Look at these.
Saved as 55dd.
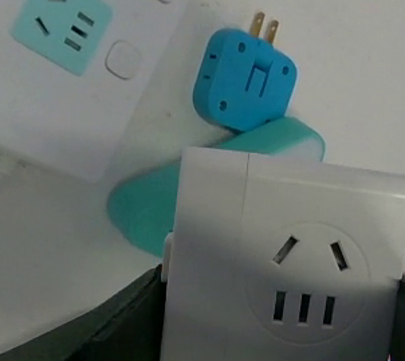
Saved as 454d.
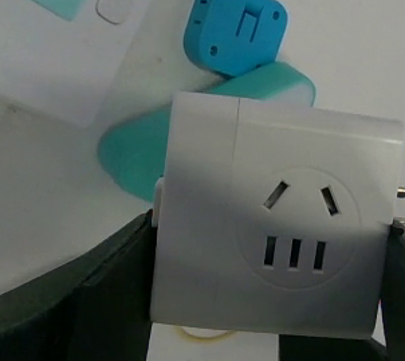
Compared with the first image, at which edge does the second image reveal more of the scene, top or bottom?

Bottom

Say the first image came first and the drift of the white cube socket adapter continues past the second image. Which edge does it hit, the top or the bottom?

The top

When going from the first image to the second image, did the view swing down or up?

Down

